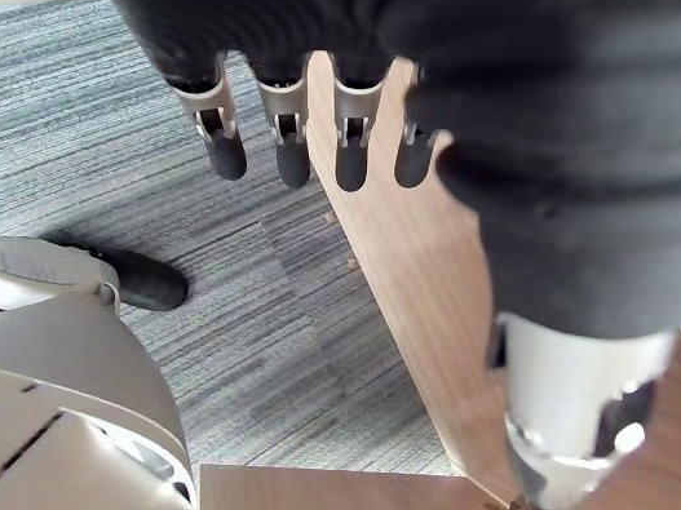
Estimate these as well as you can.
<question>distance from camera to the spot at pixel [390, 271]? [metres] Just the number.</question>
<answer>0.598</answer>
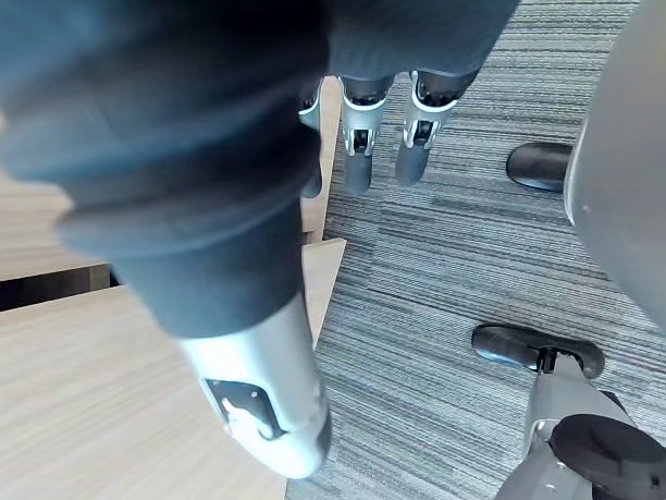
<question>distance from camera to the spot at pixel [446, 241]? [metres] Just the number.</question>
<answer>0.611</answer>
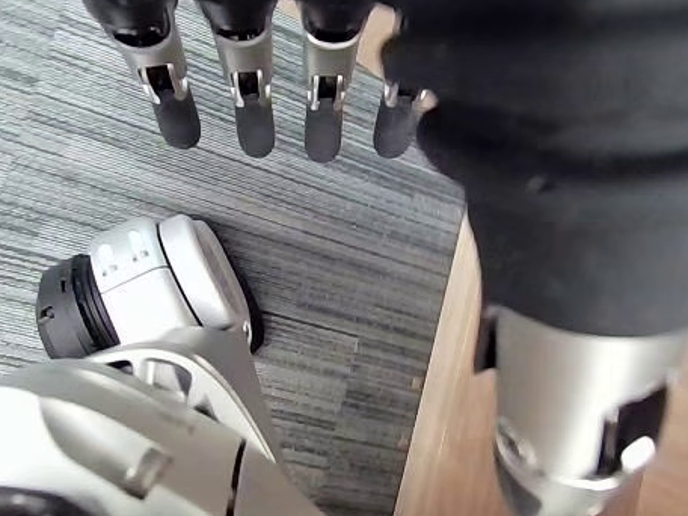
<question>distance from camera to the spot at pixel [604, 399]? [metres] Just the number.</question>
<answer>0.058</answer>
